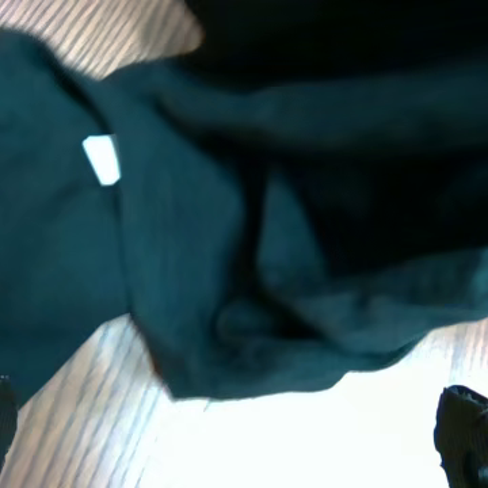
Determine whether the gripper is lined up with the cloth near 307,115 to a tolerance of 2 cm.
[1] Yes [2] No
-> 2
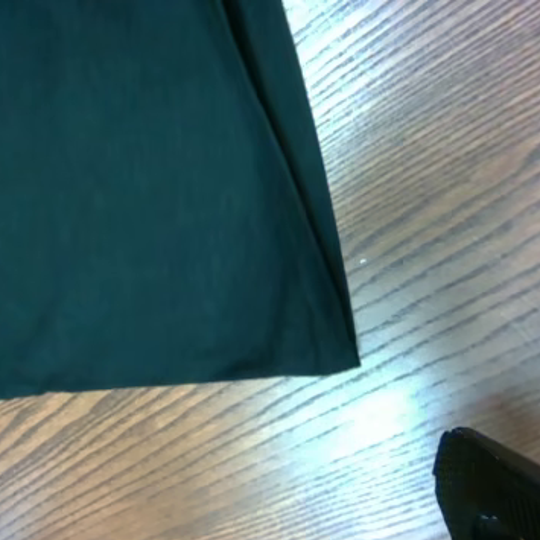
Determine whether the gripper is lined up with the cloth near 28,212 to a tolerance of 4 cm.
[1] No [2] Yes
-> 1
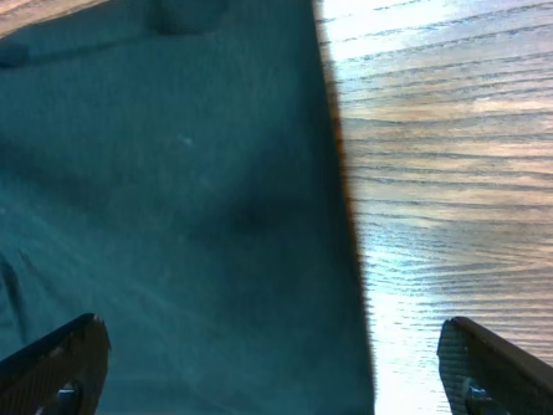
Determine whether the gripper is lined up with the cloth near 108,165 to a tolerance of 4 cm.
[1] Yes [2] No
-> 2
